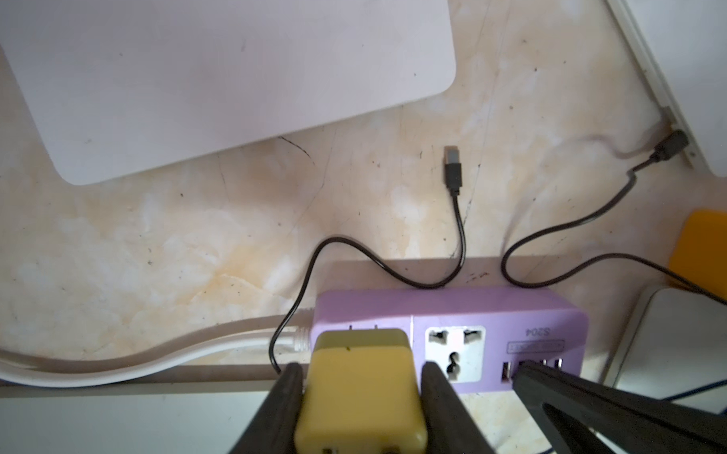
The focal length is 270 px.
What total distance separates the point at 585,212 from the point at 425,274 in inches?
4.24

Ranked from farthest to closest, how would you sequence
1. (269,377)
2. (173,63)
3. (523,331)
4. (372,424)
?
(269,377) → (523,331) → (173,63) → (372,424)

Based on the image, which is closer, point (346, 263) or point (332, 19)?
point (332, 19)

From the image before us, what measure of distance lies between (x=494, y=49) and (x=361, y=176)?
9.8 cm

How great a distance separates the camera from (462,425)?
0.068 m

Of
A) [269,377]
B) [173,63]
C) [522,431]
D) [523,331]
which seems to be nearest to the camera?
[173,63]

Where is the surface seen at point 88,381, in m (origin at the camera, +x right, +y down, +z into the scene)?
(-0.172, 0.090, 0.165)

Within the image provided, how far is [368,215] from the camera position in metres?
0.165

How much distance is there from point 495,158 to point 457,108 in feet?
0.119

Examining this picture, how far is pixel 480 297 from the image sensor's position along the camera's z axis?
0.548 feet

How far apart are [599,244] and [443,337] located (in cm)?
12.2

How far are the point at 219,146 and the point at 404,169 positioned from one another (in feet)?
0.334

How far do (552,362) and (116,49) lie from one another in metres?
0.277

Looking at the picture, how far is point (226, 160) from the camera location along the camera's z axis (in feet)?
0.502

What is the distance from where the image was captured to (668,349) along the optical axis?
18.5 centimetres

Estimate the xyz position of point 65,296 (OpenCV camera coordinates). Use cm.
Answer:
(-18.5, 4.0, 16.3)

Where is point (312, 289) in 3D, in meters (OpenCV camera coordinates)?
(-0.033, 0.038, 0.173)

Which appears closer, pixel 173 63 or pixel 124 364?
pixel 173 63

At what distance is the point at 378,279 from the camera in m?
0.175

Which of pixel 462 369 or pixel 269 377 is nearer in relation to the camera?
pixel 462 369

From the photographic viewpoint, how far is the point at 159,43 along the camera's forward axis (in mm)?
126

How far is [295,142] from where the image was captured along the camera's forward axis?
0.504ft

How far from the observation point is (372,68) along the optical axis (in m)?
0.135
